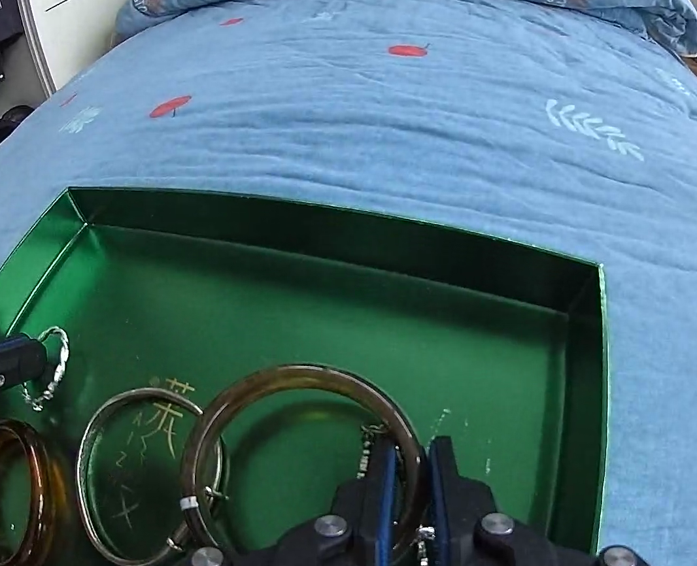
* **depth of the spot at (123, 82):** 48.0 centimetres.
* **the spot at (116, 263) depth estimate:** 20.1 centimetres.
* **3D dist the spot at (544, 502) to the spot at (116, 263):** 23.4 centimetres.
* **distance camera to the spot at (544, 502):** 10.6 centimetres.
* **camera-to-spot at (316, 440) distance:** 13.0 centimetres.
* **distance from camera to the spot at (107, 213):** 21.0 centimetres.
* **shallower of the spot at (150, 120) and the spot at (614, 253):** The spot at (614, 253).
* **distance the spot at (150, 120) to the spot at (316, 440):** 35.1 centimetres.
